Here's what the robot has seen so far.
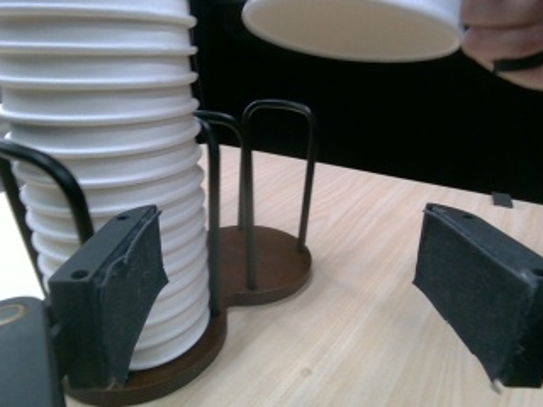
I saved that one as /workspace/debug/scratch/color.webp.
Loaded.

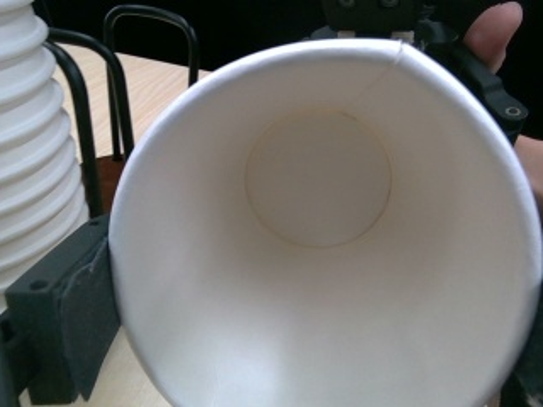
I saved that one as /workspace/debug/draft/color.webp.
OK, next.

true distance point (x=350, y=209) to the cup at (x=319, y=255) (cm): 2
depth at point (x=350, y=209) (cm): 11
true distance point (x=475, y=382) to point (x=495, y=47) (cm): 16
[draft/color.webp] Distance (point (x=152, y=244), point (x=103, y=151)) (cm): 29
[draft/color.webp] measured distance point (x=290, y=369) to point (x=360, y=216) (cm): 5
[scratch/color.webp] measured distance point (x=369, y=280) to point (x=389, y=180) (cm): 27
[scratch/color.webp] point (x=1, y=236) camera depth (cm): 33
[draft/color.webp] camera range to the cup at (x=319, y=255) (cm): 12
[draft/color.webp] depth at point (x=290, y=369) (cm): 8
